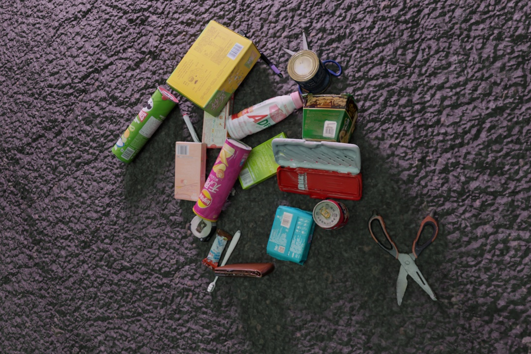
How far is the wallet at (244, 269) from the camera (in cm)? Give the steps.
Edge pixels: (213, 270), (274, 268)
True size across the line of sight ≈ 14.7 cm
Apparent size = sqrt((274 - 213)^2 + (270 - 268)^2) = 61 px
Focal length ≈ 450 px
Distance from the camera = focal length * true size / apparent size = 450 * 14.7 / 61 = 108.4 cm
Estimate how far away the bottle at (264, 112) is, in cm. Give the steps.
Edge pixels: (227, 131), (302, 98)
True size across the line of sight ≈ 20.6 cm
Apparent size = sqrt((302 - 227)^2 + (131 - 98)^2) = 82 px
Distance from the camera = focal length * true size / apparent size = 450 * 20.6 / 82 = 113.0 cm
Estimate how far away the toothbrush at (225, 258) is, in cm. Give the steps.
Edge pixels: (239, 230), (208, 292)
True size across the line of sight ≈ 17.8 cm
Apparent size = sqrt((239 - 208)^2 + (292 - 230)^2) = 69 px
Distance from the camera = focal length * true size / apparent size = 450 * 17.8 / 69 = 116.1 cm
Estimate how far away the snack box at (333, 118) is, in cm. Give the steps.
Edge pixels: (302, 117), (357, 117)
True size across the line of sight ≈ 12.4 cm
Apparent size = 357 - 302 = 55 px
Distance from the camera = focal length * true size / apparent size = 450 * 12.4 / 55 = 101.5 cm
